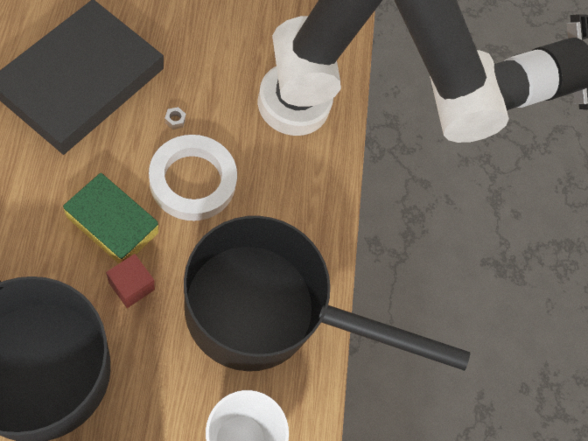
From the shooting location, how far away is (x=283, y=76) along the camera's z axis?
36.11 inches

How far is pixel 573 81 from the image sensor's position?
3.084ft

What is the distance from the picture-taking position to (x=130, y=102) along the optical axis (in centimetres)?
100.8

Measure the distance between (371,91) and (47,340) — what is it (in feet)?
4.75

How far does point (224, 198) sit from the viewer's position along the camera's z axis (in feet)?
3.11

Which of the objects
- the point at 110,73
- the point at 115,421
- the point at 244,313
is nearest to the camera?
the point at 115,421

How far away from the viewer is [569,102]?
220.7 centimetres

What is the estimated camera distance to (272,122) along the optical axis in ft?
3.33

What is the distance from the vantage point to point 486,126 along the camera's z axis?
908 mm

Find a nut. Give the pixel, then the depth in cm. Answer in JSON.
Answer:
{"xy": [175, 113], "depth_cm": 100.4}

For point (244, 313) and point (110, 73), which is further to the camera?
point (110, 73)

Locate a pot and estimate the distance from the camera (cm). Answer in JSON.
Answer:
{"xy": [18, 342], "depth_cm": 85.4}

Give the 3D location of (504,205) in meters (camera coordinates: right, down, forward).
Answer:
(0.583, -0.043, 2.032)

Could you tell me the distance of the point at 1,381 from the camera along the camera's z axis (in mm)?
834

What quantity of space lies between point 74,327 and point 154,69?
0.38 metres

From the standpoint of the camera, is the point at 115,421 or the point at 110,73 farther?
the point at 110,73

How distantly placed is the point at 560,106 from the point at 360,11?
1557mm

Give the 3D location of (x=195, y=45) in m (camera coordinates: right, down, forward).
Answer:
(-0.144, -0.256, 1.061)

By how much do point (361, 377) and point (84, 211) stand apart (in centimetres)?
105.4
